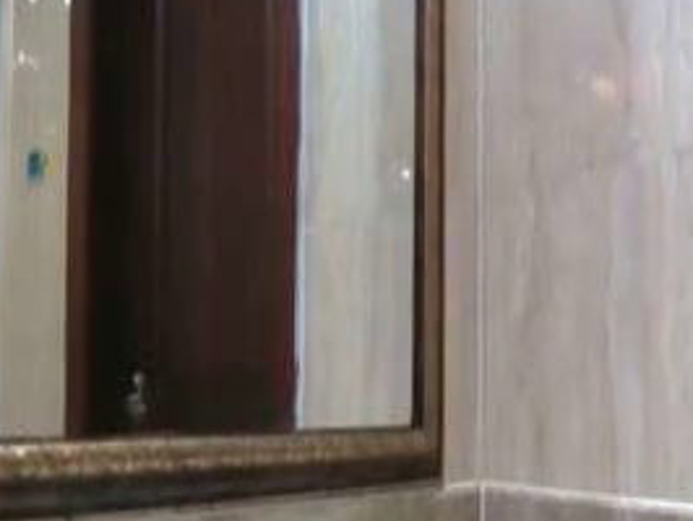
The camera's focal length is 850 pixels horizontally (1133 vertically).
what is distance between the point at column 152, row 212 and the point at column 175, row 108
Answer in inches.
6.1
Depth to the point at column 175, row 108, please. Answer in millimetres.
1600
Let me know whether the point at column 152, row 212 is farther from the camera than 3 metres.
no
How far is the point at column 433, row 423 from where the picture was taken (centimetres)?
93.6
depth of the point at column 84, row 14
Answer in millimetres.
1707
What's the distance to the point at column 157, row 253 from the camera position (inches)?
63.2
